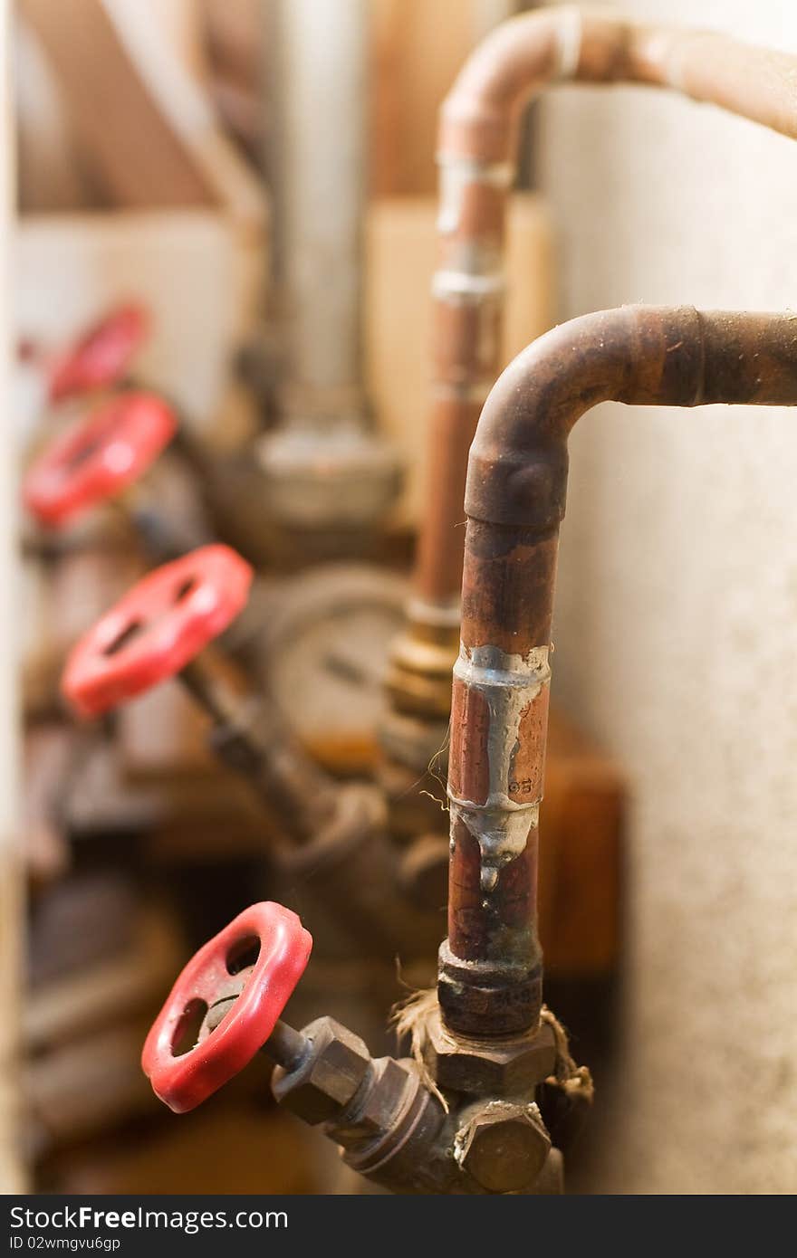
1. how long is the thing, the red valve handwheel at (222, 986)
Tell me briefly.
Best guess, 2 in.
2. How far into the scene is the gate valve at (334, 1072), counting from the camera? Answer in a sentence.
That's 19 in.
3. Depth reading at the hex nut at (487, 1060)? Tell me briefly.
Approximately 19 in.
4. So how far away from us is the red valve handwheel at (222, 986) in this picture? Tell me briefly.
Roughly 19 in from the viewpoint.
